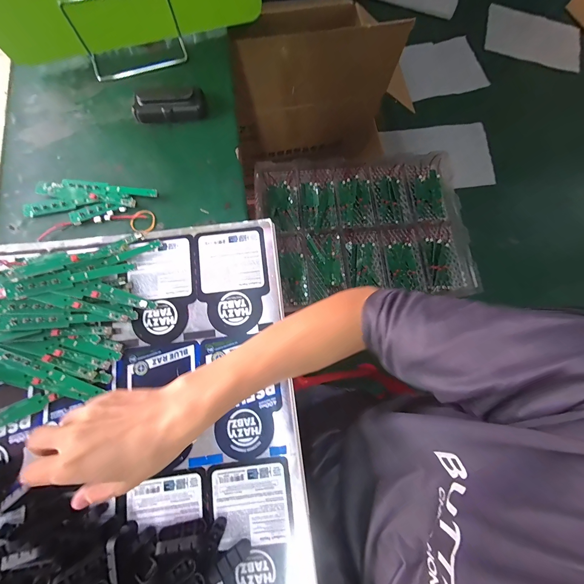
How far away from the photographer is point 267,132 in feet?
2.692

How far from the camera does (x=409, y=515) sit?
12.30 inches

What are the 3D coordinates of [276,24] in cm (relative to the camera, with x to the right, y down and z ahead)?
(-4.8, -81.0, 82.1)

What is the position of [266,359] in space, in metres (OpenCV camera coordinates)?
(-0.025, 0.064, 0.259)

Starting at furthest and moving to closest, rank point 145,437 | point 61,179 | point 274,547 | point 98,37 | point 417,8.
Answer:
1. point 417,8
2. point 98,37
3. point 61,179
4. point 274,547
5. point 145,437

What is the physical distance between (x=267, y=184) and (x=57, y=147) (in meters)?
0.473

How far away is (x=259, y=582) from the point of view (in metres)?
0.294

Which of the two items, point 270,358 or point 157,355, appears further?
point 157,355

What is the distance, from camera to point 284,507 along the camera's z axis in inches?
12.05

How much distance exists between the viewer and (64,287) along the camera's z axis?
0.325 meters

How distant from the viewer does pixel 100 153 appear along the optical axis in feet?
1.340

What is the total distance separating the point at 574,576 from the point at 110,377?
1.379 feet

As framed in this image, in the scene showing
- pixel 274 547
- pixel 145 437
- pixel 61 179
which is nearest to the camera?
pixel 145 437

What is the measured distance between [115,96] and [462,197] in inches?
76.88

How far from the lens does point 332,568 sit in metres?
0.380

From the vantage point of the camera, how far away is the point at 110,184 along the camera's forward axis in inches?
15.48

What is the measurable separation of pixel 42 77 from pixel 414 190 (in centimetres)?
82.8

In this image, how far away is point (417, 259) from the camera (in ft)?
2.394

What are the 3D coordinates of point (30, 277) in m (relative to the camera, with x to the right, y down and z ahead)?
(-0.309, -0.017, 0.320)

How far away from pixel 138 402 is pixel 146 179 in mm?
316

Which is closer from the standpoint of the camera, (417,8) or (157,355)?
(157,355)

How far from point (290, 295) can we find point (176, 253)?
367 millimetres
